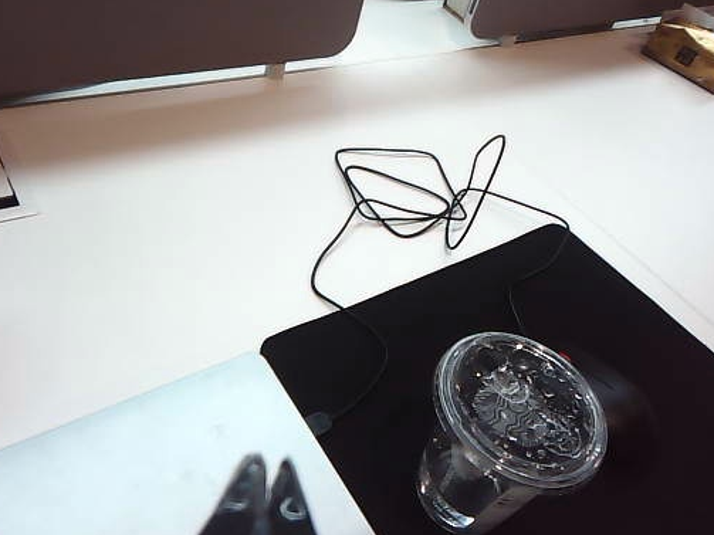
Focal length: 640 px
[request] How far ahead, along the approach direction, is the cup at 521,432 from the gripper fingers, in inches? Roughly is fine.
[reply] 7 in along the approach axis.
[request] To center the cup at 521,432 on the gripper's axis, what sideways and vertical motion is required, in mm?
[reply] It's 108 mm to the right and 184 mm down.
